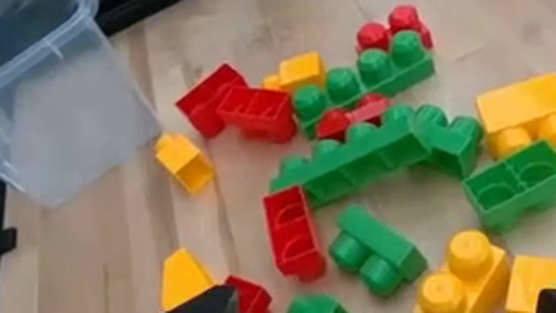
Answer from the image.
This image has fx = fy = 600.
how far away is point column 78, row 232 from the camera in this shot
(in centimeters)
Roughly 57.2 centimeters from the viewpoint.
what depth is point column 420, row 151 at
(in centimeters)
42.2 centimeters.
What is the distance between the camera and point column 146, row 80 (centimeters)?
Close to 68.7 centimeters.
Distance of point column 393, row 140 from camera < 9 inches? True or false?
False
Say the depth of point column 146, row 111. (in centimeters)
59.3 centimeters, roughly.
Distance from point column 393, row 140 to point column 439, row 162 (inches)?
Around 1.8 inches, point to point.
